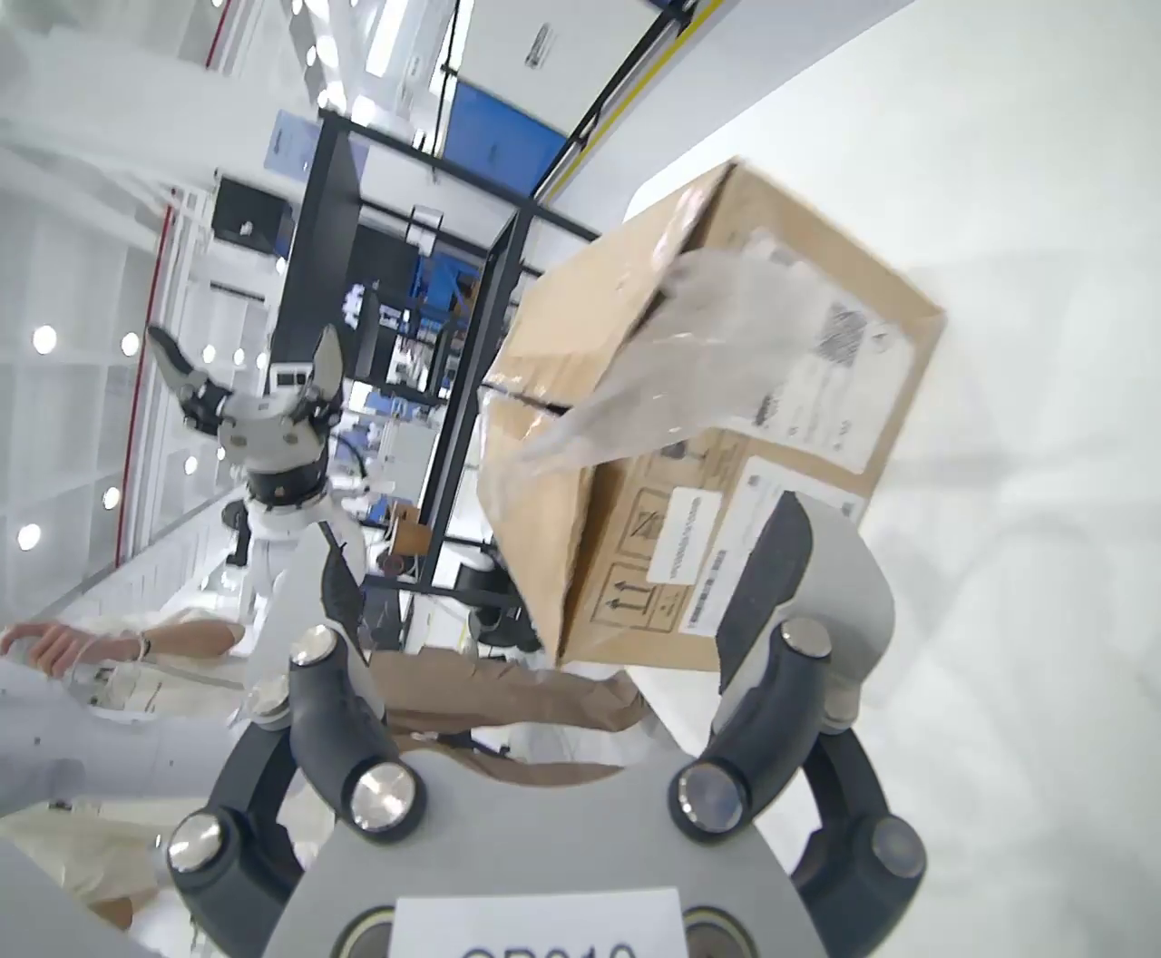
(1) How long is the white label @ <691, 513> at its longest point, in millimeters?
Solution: Roughly 50 mm at its longest.
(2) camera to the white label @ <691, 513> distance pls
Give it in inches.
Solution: It's 8.4 in away.
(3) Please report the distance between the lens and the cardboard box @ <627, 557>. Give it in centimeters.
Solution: I'd say 20.9 cm.
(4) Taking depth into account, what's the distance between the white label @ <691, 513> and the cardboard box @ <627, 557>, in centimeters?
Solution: Around 3.8 cm, point to point.
